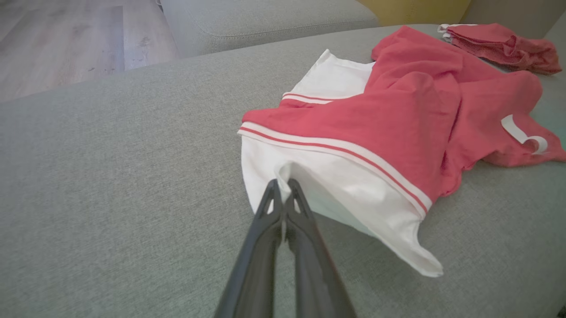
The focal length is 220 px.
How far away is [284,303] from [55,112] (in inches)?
11.98

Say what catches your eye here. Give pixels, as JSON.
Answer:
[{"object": "cloth", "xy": [283, 174]}]

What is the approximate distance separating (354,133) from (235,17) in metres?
0.50

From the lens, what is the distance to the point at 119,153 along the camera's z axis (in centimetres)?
18.6

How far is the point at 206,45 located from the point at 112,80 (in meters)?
0.28

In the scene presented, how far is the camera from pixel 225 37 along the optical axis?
47.8 centimetres

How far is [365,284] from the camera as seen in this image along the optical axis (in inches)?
5.50

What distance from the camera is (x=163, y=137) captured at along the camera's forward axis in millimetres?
198

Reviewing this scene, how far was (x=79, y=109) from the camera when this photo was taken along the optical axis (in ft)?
0.74

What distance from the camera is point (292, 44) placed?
0.35 meters

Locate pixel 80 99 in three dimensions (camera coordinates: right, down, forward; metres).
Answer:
(-0.235, -0.081, 0.241)

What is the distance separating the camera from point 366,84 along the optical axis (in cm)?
25.0

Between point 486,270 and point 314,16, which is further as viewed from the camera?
point 314,16

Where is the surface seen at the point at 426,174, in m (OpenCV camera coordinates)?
(0.104, 0.004, 0.154)

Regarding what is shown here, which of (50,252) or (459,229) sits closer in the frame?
(50,252)

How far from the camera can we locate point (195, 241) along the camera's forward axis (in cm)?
14.5

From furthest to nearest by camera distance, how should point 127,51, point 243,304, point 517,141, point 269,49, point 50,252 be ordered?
point 127,51 → point 269,49 → point 517,141 → point 50,252 → point 243,304

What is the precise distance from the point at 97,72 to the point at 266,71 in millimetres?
1131
